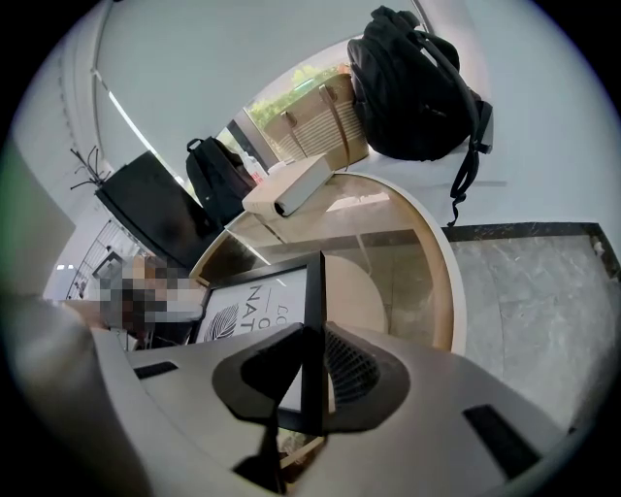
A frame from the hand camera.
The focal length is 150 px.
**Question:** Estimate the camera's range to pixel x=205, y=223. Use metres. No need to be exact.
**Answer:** 0.85 metres

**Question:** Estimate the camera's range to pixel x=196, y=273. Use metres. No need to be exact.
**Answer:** 0.43 metres

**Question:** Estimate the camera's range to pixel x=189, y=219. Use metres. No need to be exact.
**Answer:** 0.77 metres

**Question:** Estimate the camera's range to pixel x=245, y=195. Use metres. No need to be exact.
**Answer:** 0.70 metres

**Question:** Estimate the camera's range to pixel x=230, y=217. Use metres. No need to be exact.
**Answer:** 0.79 metres

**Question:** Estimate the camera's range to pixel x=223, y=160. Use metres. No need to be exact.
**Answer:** 0.65 metres

